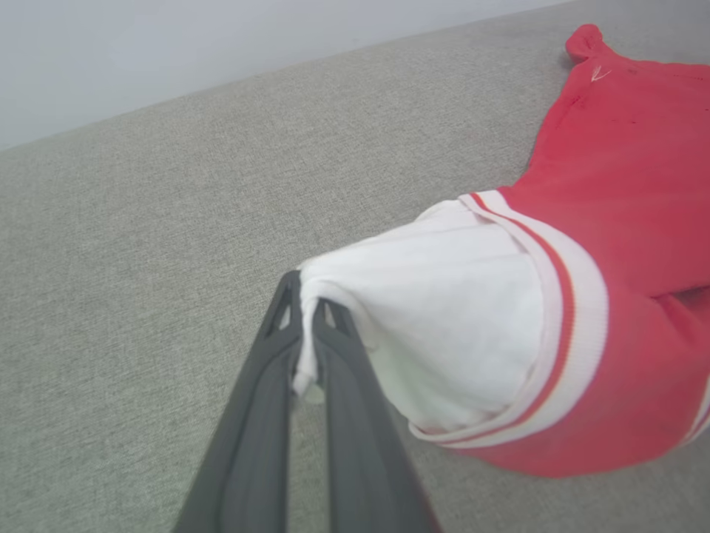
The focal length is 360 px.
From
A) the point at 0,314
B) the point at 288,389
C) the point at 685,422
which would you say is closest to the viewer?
the point at 288,389

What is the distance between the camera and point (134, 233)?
0.220 m

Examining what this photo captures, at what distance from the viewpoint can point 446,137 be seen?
267 mm

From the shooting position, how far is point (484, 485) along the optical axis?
5.88 inches

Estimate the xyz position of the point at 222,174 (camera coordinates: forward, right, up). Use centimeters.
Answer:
(25.2, -9.5, 6.7)

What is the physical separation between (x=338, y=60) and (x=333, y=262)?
342mm

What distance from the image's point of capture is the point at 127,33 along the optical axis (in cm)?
43.3

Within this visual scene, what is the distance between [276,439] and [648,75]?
38.3cm

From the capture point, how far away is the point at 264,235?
21.6cm

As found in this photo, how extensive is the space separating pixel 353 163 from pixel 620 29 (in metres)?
0.361

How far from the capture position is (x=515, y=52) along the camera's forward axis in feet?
1.147

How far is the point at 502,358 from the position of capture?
0.105 meters

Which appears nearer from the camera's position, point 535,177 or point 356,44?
point 535,177

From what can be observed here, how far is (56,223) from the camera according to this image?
23.1 centimetres

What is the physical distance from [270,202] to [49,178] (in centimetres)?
20.0

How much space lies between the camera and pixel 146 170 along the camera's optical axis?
261mm

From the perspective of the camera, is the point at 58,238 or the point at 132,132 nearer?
the point at 58,238

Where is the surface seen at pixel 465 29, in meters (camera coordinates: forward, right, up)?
(0.390, 0.121, 0.259)

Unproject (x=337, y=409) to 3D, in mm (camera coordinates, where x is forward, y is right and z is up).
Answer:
(66, -3, -26)

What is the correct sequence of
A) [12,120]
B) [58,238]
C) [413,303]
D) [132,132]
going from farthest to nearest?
[12,120] → [132,132] → [58,238] → [413,303]

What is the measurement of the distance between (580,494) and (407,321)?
4.75 inches

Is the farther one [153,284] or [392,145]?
[392,145]

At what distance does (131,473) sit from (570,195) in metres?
0.250
